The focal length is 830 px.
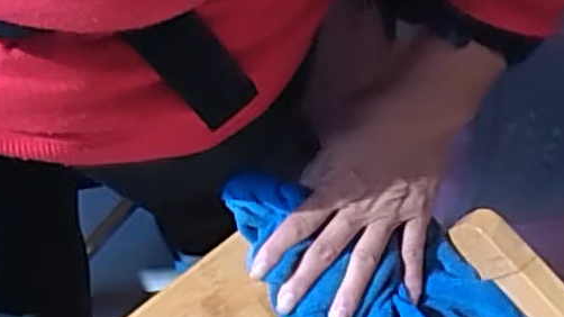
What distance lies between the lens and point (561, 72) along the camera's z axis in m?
0.856

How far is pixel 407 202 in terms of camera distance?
0.536 m

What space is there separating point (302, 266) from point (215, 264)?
62 millimetres

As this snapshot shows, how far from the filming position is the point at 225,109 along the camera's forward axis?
0.428 meters

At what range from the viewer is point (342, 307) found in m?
0.541

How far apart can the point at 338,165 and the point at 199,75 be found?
149 mm

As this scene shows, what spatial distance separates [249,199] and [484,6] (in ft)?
0.682

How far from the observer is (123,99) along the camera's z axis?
0.398 m

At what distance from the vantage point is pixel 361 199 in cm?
53.3

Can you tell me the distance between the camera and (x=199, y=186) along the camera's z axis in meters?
0.705

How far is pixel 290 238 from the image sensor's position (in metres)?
0.543

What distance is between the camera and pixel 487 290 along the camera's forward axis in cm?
56.0

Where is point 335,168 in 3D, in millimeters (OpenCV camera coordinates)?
(34, 7, 533)

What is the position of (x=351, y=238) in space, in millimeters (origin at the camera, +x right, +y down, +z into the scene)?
(45, 53, 541)

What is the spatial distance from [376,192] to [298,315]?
0.317ft

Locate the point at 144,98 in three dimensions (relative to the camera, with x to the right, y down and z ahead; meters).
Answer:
(-0.067, -0.029, 0.401)
